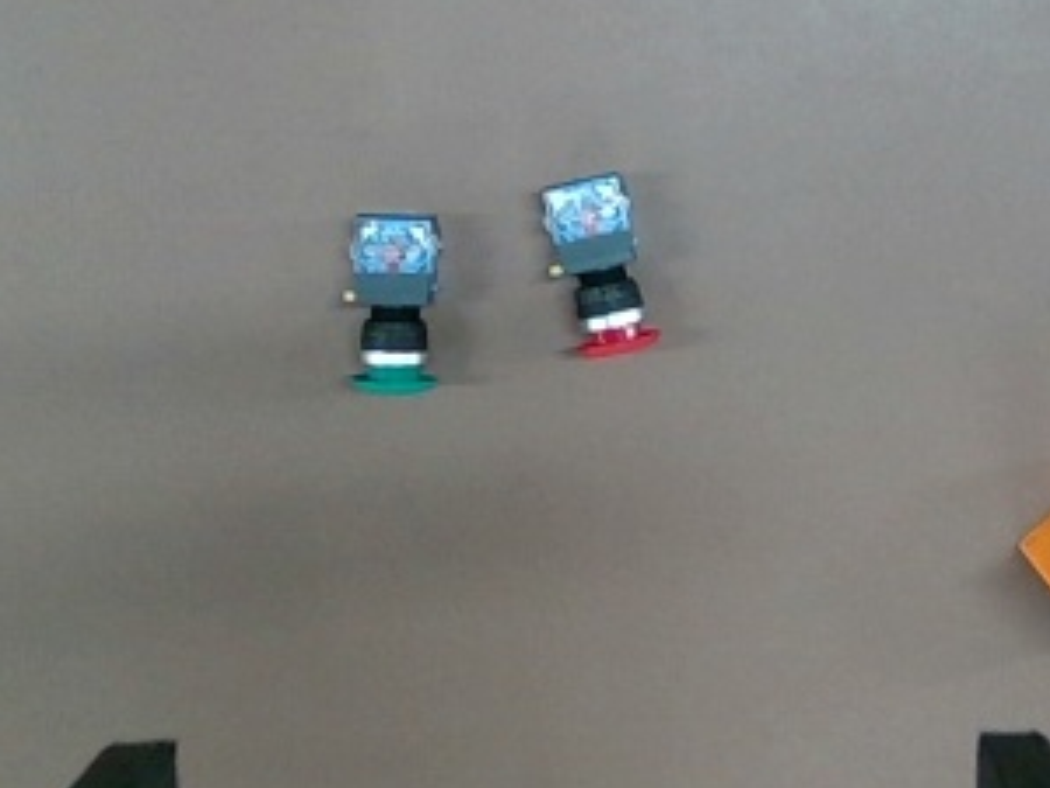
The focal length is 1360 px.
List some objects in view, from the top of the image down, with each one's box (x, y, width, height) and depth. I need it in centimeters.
small toy robot: [539, 172, 119, 189]; 58.3 cm
small toy robot: [343, 214, 98, 182]; 58.3 cm

